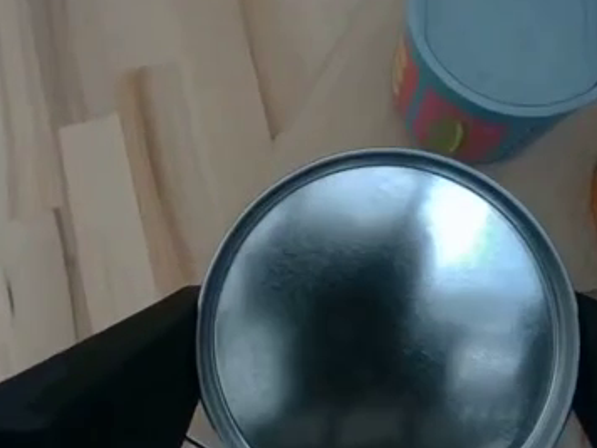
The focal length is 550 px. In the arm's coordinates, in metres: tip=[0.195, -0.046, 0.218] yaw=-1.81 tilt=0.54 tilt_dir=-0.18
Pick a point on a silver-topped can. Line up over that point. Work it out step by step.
Silver-topped can: at (386, 329)
Going straight down, the gripper lands at: (392, 319)
Error right in the picture ≈ -0.002 m
Error up in the picture ≈ -0.001 m
Picture right, in the arm's axes = (cos(yaw), sin(yaw)) = (cos(-1.81), sin(-1.81)) = (-0.237, -0.972)
Picture up, in the arm's axes = (-sin(yaw), cos(yaw)) = (0.972, -0.237)
Move = error right × picture right + error up × picture up = -0.002 × (-0.237, -0.972) + (-0.001) × (0.972, -0.237) = (0.000, 0.002) m
New position = tip + move = (0.195, -0.046) + (0.000, 0.002) = (0.195, -0.044) m
Length of the move = √(0.000² + 0.002²) = 0.002 m
Lined up already (within 0.02 m)? 0.002 < 0.02, so yes
